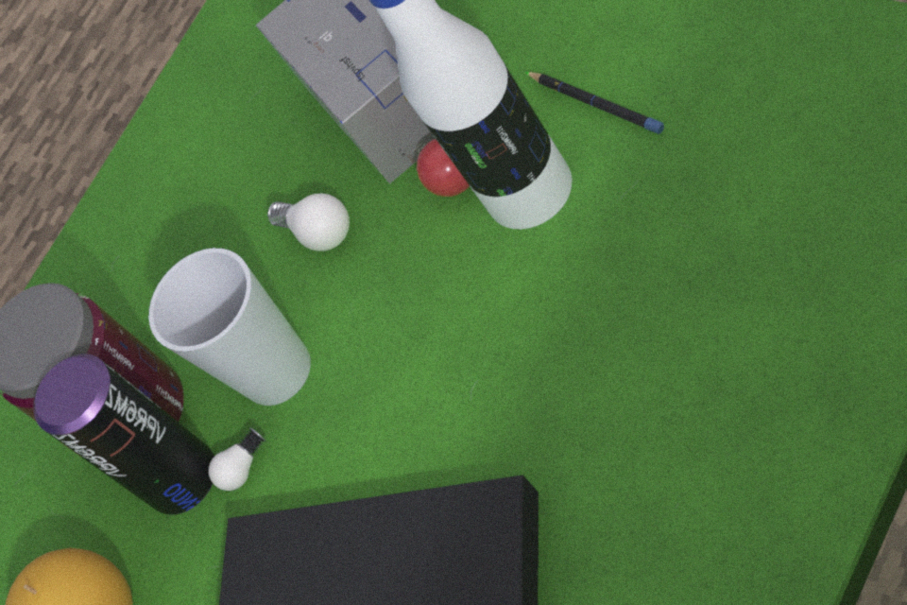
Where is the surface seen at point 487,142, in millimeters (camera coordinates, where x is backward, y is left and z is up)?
(-1014, -20, 96)

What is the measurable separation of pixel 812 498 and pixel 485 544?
0.185 m

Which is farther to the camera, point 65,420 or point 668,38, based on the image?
point 668,38

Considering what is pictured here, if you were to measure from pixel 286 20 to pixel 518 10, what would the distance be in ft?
0.533

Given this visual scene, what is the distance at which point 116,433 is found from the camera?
1004mm

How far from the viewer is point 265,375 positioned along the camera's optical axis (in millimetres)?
1068

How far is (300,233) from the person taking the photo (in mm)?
1126

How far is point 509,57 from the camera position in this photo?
116.9 cm

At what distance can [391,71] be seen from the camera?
43.38 inches

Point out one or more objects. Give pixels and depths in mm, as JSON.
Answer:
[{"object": "cup", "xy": [247, 345], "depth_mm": 1036}, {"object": "box", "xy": [350, 76], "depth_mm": 1115}]

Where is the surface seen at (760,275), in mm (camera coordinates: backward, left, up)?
(-1006, -183, 16)

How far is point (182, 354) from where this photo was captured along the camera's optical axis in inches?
40.52

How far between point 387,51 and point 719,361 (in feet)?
1.010

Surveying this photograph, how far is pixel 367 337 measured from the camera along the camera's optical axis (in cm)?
110.1

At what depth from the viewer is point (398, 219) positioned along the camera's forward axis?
1138 millimetres

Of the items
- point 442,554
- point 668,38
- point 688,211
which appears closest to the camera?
point 442,554

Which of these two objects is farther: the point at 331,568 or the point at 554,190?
the point at 554,190

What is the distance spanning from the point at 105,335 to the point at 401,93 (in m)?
0.248
